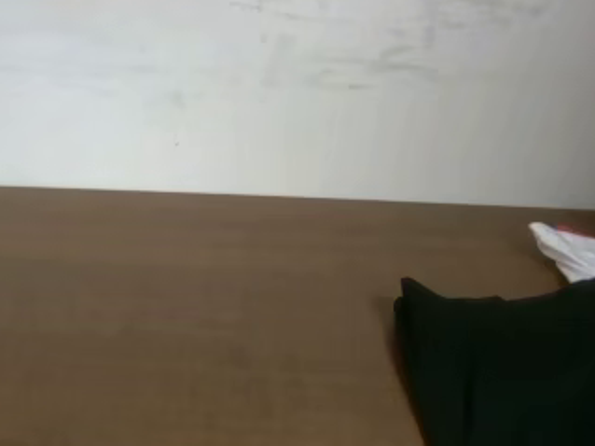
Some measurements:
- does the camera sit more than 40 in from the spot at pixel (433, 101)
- No.
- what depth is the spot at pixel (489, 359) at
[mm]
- Somewhere near 403 mm.
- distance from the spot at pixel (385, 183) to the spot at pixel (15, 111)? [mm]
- I get 381 mm.
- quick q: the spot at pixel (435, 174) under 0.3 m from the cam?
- No.
